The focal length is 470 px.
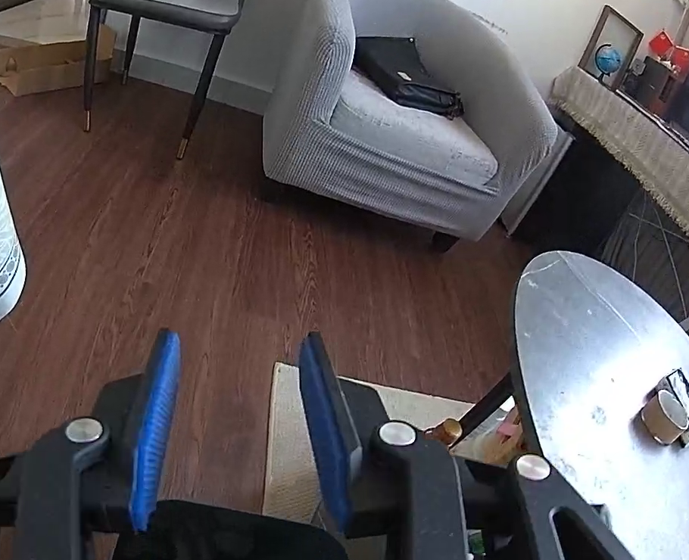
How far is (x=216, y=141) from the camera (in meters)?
1.37

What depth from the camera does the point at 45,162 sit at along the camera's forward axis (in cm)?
97.0

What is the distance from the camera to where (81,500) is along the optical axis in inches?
2.33

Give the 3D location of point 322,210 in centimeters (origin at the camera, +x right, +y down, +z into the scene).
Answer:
(-6.1, -20.1, 133.5)

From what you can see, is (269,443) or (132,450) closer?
(132,450)

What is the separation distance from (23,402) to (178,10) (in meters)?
0.95

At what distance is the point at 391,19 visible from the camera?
1312 mm

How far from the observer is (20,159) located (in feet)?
3.06

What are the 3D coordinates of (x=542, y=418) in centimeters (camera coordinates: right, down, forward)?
(13.5, 9.3, 28.2)

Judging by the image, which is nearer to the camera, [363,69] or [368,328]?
[368,328]

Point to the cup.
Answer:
(664, 415)

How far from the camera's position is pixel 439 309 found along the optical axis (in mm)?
1235

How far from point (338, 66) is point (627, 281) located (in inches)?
28.04

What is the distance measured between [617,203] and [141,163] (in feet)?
5.80

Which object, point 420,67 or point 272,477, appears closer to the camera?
point 272,477

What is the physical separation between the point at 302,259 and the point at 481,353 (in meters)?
0.53

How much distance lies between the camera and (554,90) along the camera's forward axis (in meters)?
1.63

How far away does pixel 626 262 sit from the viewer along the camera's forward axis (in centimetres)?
168.5
